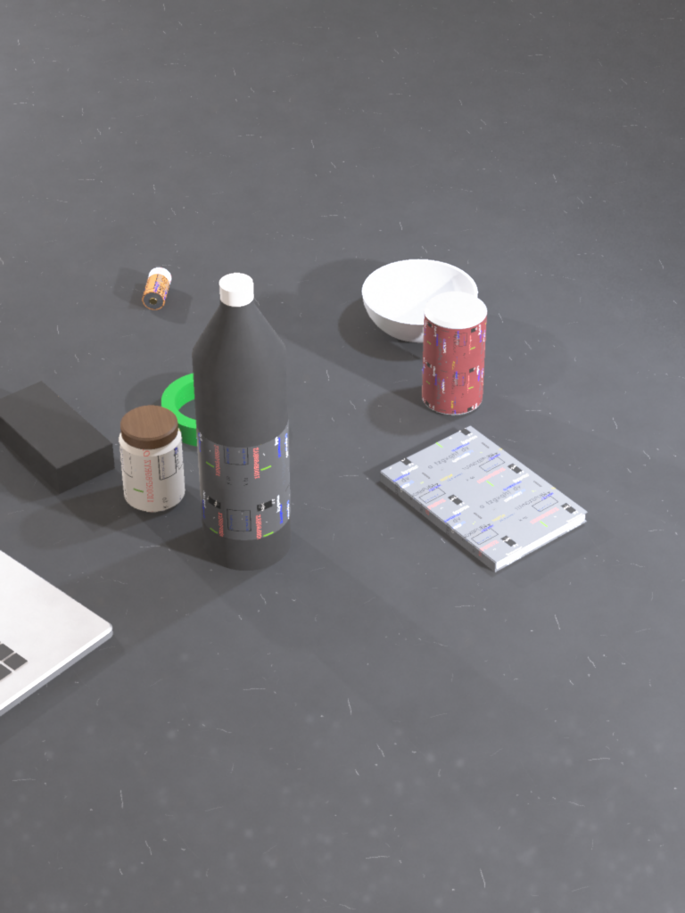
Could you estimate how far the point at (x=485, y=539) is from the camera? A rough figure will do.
Estimated at 199 cm.
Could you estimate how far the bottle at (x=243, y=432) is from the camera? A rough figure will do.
Estimated at 187 cm.
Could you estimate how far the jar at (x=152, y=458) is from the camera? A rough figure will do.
Estimated at 200 cm.
